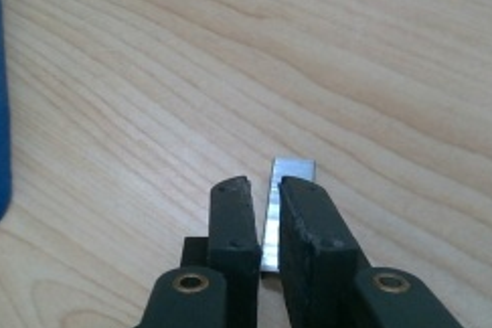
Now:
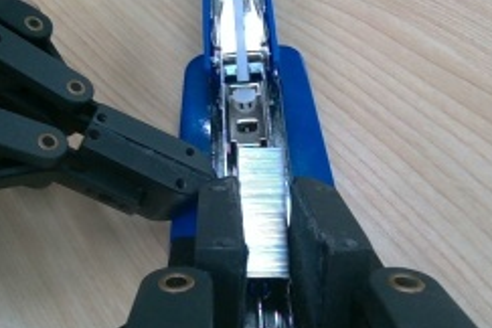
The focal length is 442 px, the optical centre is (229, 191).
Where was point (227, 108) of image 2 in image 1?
out of view
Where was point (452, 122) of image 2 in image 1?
[115, 7]
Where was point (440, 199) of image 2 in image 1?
[95, 63]
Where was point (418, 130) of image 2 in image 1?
[86, 19]
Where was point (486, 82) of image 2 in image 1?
out of view
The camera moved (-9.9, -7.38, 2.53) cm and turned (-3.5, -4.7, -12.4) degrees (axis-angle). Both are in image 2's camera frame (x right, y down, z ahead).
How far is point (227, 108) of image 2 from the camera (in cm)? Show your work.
Same point in image 1: out of view, so can't triangulate
Depth by eye: about 13.9 cm
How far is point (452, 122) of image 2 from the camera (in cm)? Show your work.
Same point in image 1: (115, 7)
Lens distortion: small
Corrected for the turn = (115, 7) rotated by (3.5, 4.7, 12.4) degrees = (195, -39)
Parallax in x = 195 - 452 = -257 px
Pixels from centre = 195 - 229 = -34 px
Depth = (focal length * move right - pixels from centre * move ahead) / parallax = (442 * (-9.9) - (-34) * 2.53) / (-257) = (-4375.8 - (-86.02)) / (-257) = -4289.78 / (-257) = 16.7 cm
